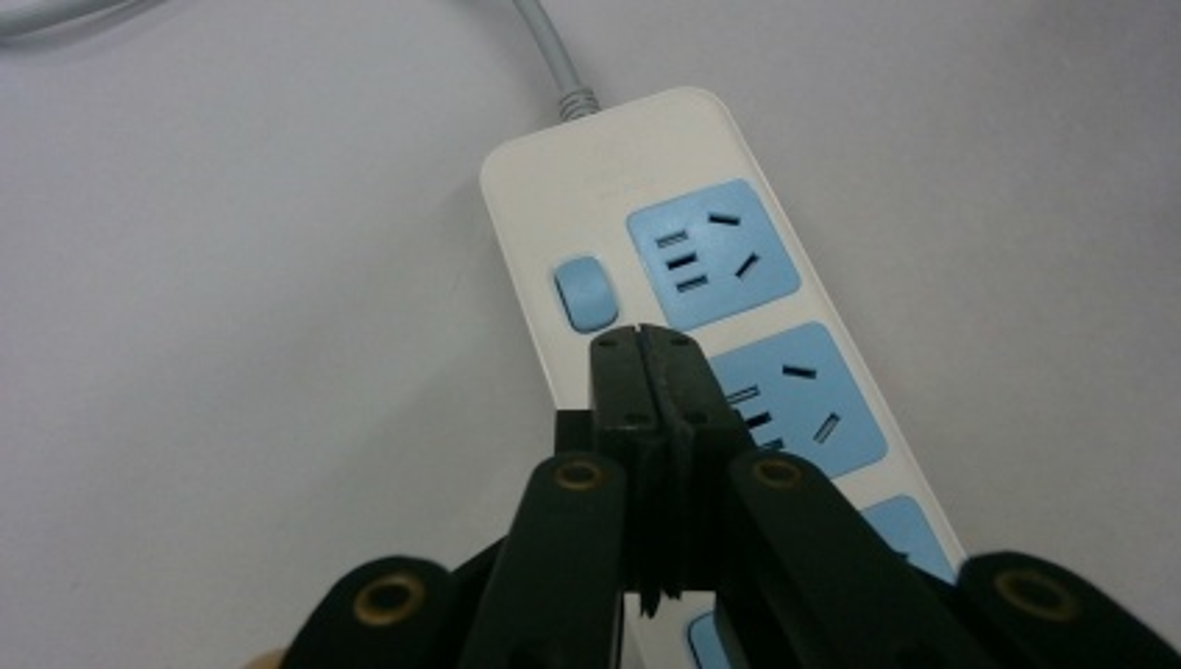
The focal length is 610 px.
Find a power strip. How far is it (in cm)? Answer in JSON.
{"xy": [644, 232], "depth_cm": 15.3}
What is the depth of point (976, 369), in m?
0.168
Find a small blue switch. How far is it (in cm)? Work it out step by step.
Position in the image: (580, 274)
Edge pixels: (563, 302), (607, 287)
Apparent size = √((607 − 563)² + (302 − 287)²) = 46 px
Actual size ≈ 1.1 cm
Depth = focal length × actual size / apparent size = 610 × 1.1 / 46 = 14.6 cm
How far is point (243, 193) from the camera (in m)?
0.195
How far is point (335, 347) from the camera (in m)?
0.177
